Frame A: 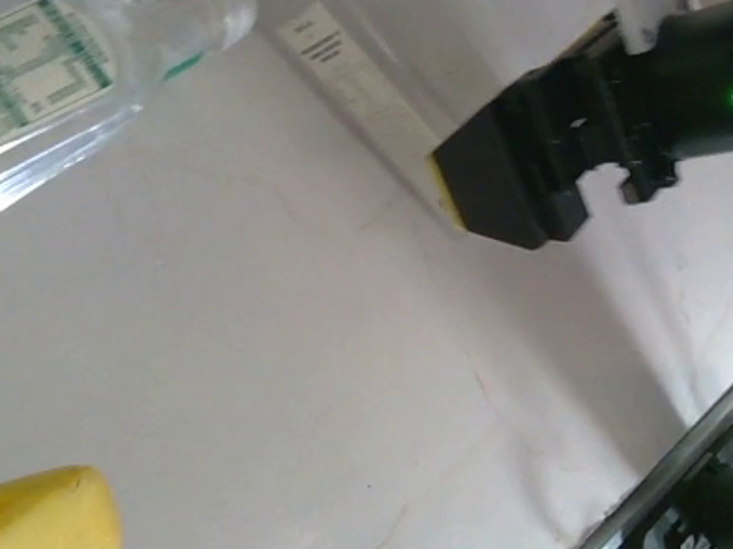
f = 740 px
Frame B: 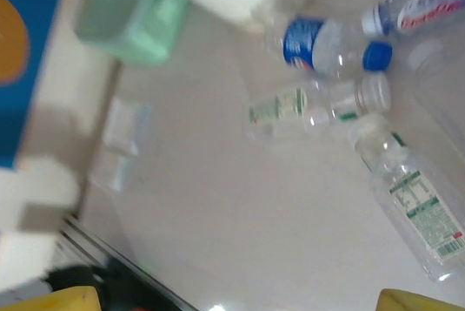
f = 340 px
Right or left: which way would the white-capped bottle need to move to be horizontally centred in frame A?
right
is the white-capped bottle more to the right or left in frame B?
right
